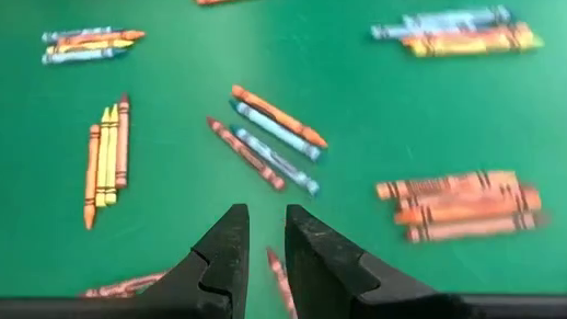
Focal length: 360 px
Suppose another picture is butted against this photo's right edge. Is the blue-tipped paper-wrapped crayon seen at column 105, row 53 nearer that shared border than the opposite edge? no
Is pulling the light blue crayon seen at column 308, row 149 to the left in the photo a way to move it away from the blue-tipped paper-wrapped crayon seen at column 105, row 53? no
